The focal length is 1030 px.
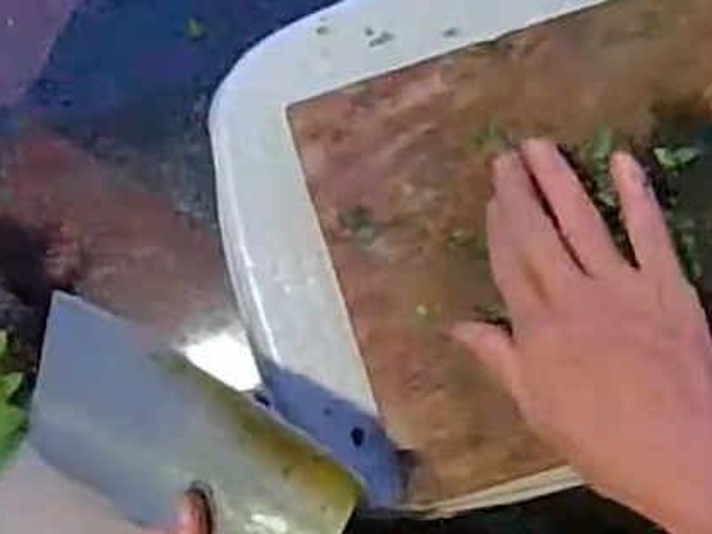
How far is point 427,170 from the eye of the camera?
49.1cm

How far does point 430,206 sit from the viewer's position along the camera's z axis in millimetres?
492

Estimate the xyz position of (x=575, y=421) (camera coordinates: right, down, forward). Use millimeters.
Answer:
(88, 62, 406)

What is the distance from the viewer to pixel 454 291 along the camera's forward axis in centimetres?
49.0

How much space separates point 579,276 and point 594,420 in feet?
0.191

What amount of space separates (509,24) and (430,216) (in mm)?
97

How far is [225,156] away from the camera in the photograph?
0.512m

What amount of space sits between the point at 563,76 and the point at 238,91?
6.11 inches

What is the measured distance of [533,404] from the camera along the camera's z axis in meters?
0.416

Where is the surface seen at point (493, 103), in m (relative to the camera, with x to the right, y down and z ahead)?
(0.065, -0.076, 0.491)

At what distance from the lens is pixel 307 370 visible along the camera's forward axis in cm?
50.7

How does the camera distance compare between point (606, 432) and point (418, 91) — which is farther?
point (418, 91)

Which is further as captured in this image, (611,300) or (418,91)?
(418,91)

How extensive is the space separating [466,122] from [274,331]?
0.449 feet

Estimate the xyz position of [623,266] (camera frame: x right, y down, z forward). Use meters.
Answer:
(0.107, 0.000, 0.410)

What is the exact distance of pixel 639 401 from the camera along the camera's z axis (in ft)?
1.304

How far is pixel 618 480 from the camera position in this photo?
0.396 meters

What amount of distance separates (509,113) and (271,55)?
119mm

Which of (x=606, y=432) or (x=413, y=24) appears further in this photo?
(x=413, y=24)

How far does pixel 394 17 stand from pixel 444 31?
25 mm

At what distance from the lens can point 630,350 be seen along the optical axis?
15.84 inches
